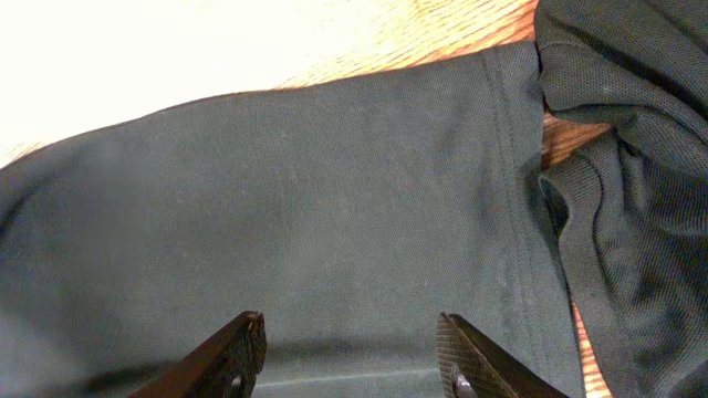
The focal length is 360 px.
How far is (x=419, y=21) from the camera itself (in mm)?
161

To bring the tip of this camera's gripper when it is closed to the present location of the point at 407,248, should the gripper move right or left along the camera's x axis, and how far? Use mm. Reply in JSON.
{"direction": "right", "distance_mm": 28}

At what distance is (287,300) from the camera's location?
0.656 feet

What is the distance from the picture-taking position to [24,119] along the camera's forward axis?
228 mm

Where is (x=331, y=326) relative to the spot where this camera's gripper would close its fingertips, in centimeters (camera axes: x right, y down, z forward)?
(-1.0, 3.6, 10.1)

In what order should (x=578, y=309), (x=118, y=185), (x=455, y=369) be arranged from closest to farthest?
(x=455, y=369) < (x=578, y=309) < (x=118, y=185)

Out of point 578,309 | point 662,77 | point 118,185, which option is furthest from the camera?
point 118,185

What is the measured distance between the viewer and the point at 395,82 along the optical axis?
0.17 m

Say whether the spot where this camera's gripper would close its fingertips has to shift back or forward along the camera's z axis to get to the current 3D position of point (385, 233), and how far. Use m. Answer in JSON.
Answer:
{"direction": "forward", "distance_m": 0.085}

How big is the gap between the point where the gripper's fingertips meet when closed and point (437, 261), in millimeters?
91

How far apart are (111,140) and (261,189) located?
0.10 metres

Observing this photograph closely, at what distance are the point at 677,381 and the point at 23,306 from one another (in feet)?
1.24

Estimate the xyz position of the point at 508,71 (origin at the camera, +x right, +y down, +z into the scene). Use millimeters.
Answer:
(68, -55, 154)

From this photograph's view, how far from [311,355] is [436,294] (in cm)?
8.0

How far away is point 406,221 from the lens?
17.6cm

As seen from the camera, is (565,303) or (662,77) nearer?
(662,77)

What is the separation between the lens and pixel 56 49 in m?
0.21

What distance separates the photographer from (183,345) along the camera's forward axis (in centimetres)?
22.4

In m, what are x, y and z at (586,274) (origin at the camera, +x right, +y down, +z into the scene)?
(0.098, 0.032, 0.148)

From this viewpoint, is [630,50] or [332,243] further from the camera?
[332,243]

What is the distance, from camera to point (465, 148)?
0.16 m

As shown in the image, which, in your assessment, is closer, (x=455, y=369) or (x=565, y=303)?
(x=455, y=369)

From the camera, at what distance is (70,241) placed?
0.23 m

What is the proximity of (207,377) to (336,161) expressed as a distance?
13.0 centimetres

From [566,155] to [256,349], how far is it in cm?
14.4

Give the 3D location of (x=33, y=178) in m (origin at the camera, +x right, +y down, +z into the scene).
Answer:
(-0.209, -0.013, 0.234)

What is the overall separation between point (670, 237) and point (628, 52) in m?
0.07
